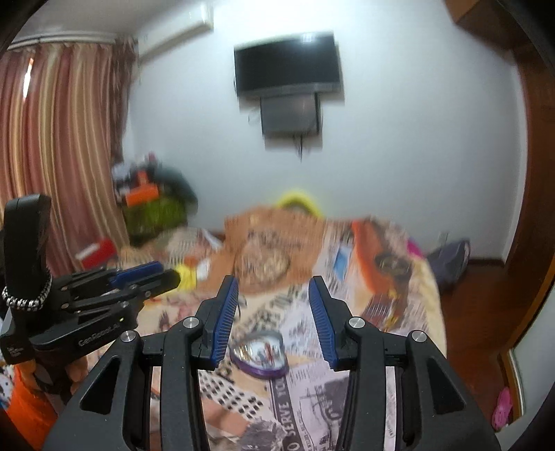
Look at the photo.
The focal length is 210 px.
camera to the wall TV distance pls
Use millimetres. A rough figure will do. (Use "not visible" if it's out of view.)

1137 millimeters

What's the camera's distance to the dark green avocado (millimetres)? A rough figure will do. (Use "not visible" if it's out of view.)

not visible

